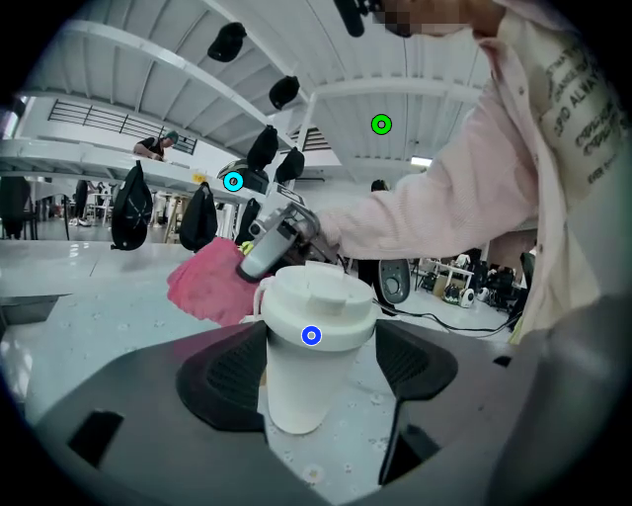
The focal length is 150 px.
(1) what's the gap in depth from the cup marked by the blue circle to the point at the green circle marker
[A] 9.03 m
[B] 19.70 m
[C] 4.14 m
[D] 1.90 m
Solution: D
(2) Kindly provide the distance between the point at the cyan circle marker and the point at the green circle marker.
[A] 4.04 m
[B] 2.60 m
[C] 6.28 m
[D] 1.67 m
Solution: B
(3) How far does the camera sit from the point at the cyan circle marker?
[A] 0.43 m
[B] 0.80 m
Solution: B
